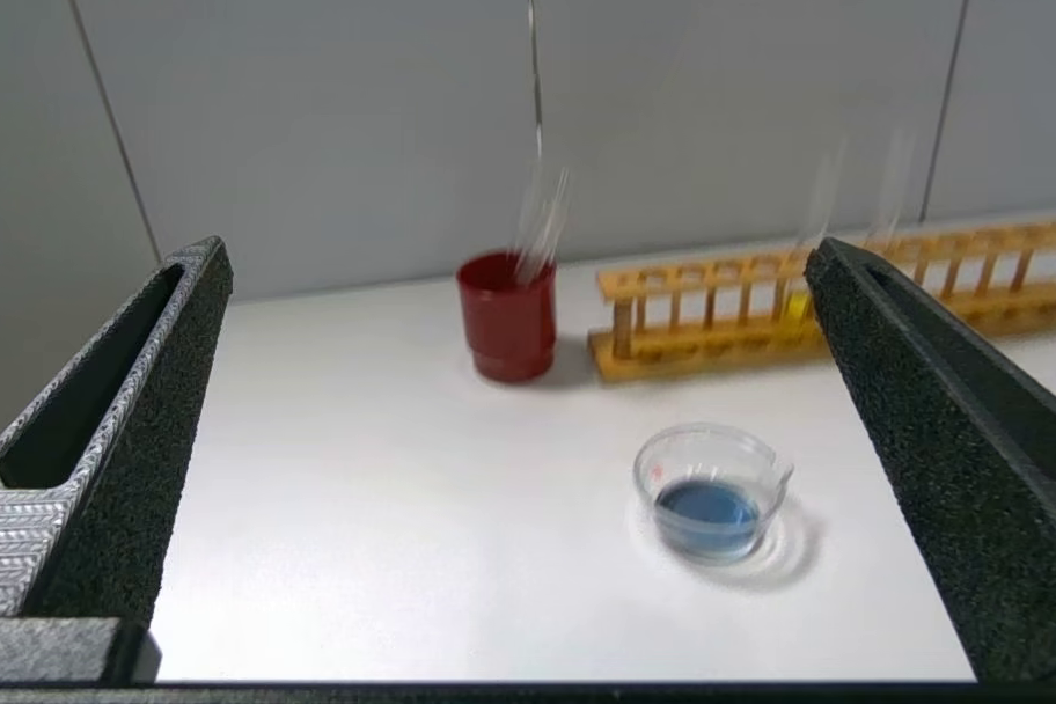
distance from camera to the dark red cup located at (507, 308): 58 cm.
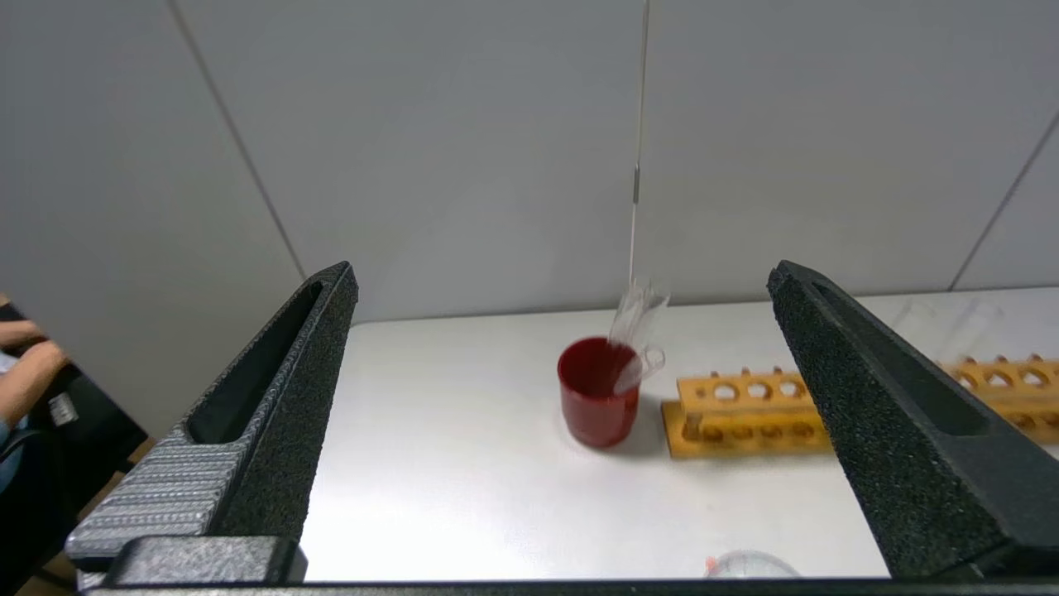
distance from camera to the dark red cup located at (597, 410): 50 cm.
